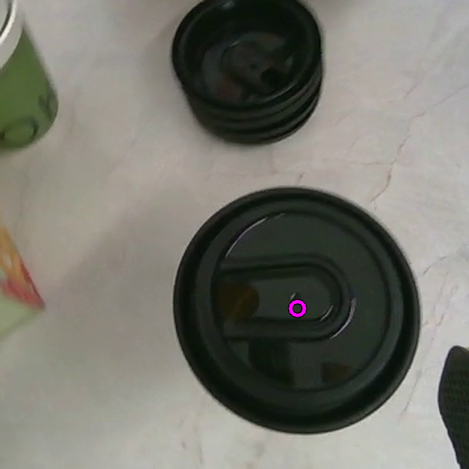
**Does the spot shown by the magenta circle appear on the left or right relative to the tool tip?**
right

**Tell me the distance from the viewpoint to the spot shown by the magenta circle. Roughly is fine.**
~0.18 m

